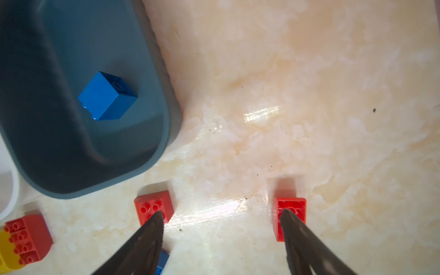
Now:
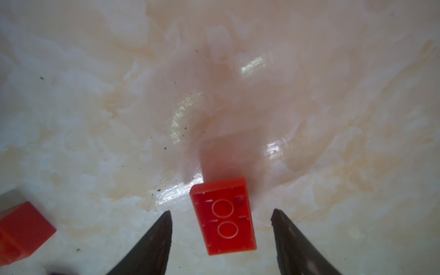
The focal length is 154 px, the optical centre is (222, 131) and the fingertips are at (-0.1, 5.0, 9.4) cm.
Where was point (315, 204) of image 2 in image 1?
[337, 226]
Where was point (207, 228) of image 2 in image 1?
[278, 224]
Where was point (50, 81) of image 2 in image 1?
[213, 132]
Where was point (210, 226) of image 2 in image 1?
[280, 222]
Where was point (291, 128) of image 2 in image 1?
[326, 177]
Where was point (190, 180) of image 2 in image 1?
[266, 196]
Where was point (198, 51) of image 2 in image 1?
[286, 133]
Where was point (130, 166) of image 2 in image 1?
[235, 181]
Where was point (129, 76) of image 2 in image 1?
[251, 137]
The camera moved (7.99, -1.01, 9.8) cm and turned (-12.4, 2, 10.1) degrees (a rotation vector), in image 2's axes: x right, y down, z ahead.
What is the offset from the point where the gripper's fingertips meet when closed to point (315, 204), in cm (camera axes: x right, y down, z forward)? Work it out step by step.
Match in image 1: (337, 226)
Lens distortion: small, but non-square pixels can throw off triangulation
Depth by eye ≈ 11.5 cm
Right of the camera ≈ 6.9 cm
Down from the camera ≈ 5.1 cm
From the fingertips = (right, down, depth) - fingertips = (6.9, 5.1, 11.5) - (-0.1, 5.0, 9.4) = (7.0, 0.1, 2.1) cm
Between the fingers? no
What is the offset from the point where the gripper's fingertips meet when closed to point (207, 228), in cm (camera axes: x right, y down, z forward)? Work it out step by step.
Match in image 1: (278, 224)
Lens distortion: small
Corrected for the turn = (278, 224) rotated by (12.4, -2, -10.1) degrees = (278, 173)
Shift in x = 278 - 207 = 71 px
Pixels from centre = 278 - 222 = 56 px
Depth = (focal length * move right - pixels from centre * move ahead) / shift = (154 * 7.99 - 56 * 9.8) / 71 = (1230.46 - 548.8) / 71 = 681.66 / 71 = 9.6 cm
Right of the camera ≈ -0.9 cm
Down from the camera ≈ 5.7 cm
From the fingertips = (right, down, depth) - fingertips = (-0.9, 5.7, 9.6) - (-0.1, 5.0, 9.4) = (-0.8, 0.7, 0.2) cm
Between the fingers? yes
